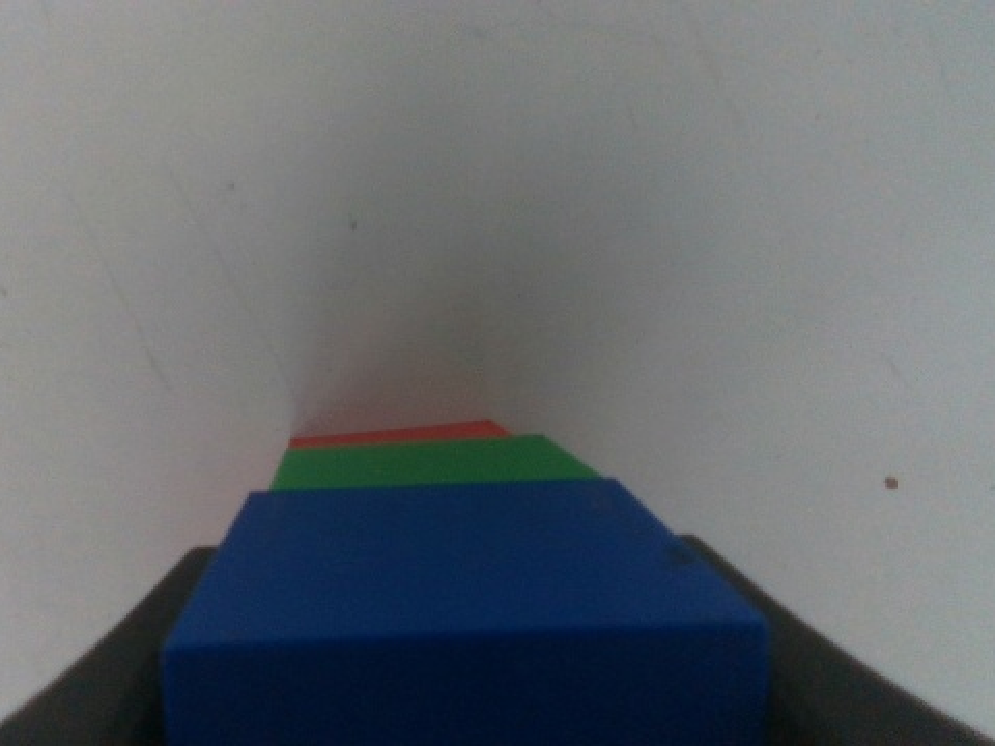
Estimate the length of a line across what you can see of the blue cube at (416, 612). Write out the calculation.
Actual span ≈ 5.8 cm
Edges: (183, 612), (755, 612)
Apparent span = 755 − 183 = 572 px
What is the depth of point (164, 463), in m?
0.221
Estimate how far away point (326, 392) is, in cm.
22.4
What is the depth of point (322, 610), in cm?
10.6
